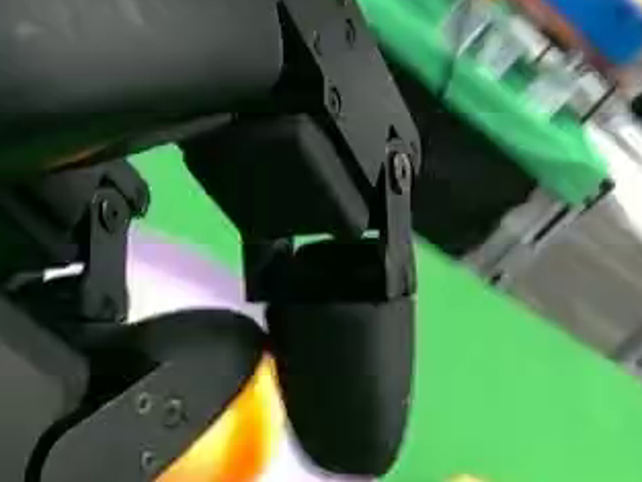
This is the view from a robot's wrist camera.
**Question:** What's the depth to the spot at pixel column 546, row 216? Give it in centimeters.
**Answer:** 110.3

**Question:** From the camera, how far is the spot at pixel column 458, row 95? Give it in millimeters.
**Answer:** 1016

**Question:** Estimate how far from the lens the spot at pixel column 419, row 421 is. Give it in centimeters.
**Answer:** 48.8

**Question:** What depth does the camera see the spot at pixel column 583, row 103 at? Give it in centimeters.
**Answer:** 119.3

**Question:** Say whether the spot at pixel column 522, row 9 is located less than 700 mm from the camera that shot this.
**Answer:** no

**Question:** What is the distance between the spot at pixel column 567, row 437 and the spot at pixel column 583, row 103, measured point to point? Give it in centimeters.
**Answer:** 71.4

